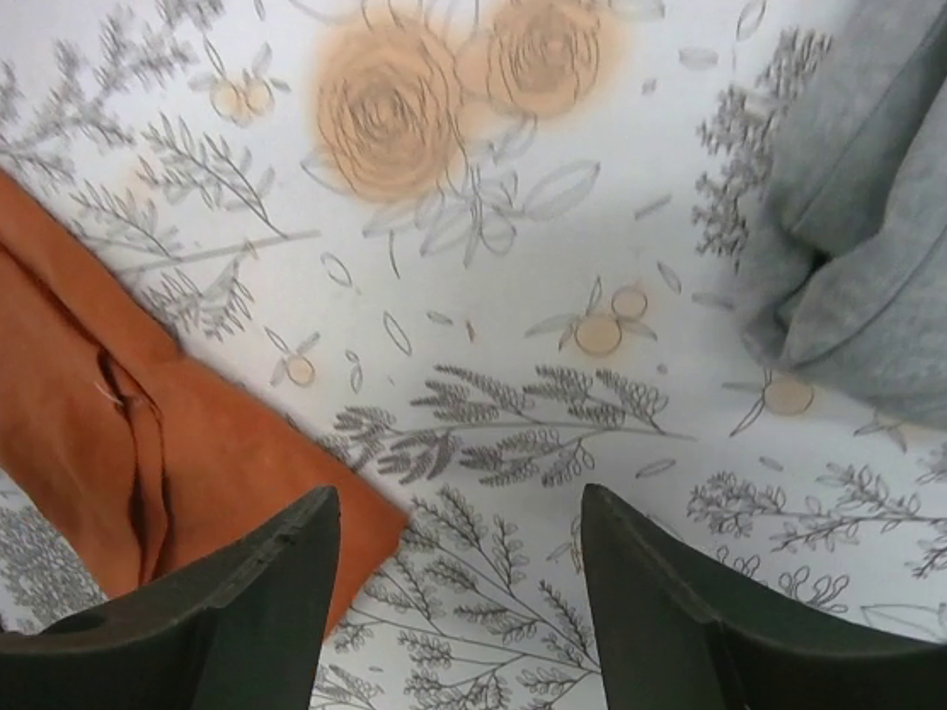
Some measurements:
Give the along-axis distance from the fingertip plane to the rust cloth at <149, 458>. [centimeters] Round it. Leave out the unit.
5

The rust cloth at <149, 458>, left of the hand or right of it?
left

